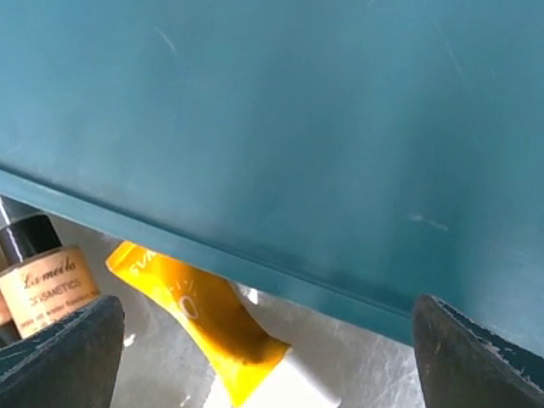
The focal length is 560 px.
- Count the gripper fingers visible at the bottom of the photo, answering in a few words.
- two fingers
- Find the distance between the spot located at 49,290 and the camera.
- 23.1 centimetres
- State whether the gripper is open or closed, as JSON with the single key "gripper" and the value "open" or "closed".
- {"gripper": "open"}
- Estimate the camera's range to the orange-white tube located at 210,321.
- 22.3 centimetres
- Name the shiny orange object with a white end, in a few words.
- a squeeze tube
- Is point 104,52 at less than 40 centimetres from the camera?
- yes
